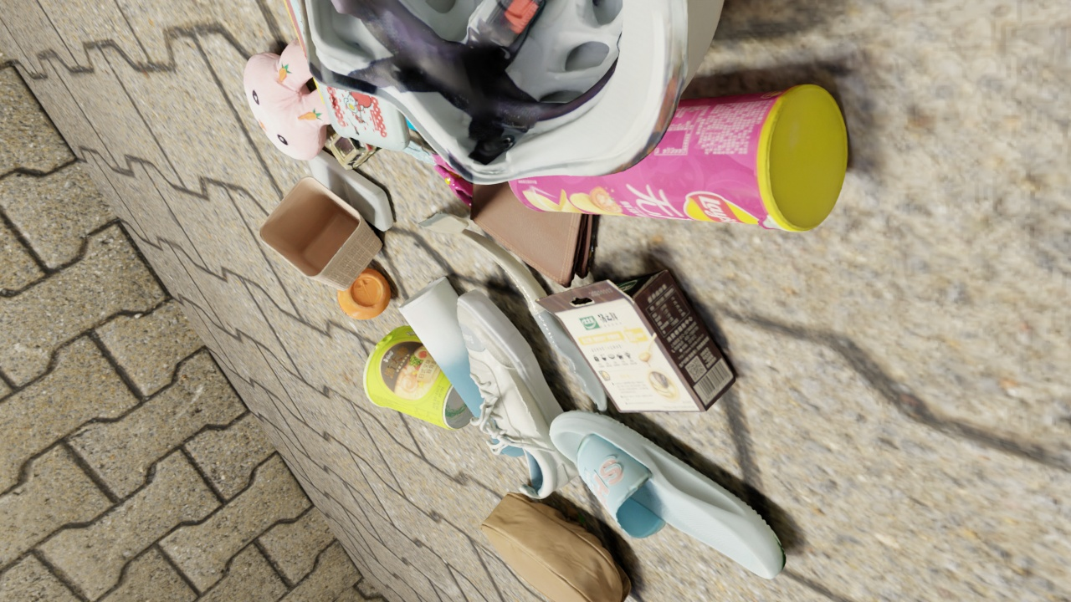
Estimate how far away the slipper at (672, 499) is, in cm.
70.6
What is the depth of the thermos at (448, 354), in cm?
86.4
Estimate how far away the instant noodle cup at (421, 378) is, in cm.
95.4
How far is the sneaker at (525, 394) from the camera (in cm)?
79.7
